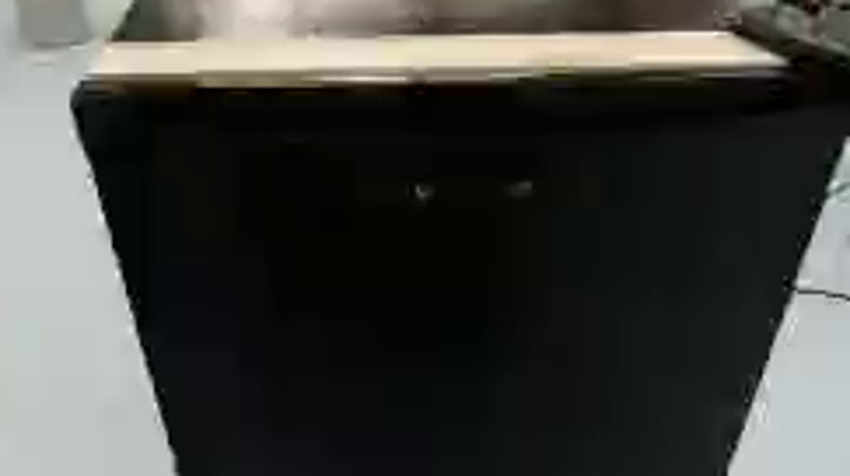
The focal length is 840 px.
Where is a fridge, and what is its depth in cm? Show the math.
Pixel: (466, 390)
Opposite edges: (133, 326), (781, 317)
Span in pixels = sqrt((781 - 133)^2 + (326 - 317)^2) = 648 px
Real span: about 45.7 cm
Distance = focal length * real span / span in pixels = 840 * 45.7 / 648 = 59.2 cm
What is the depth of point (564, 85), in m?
0.499
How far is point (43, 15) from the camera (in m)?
2.630
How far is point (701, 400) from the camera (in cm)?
64.6
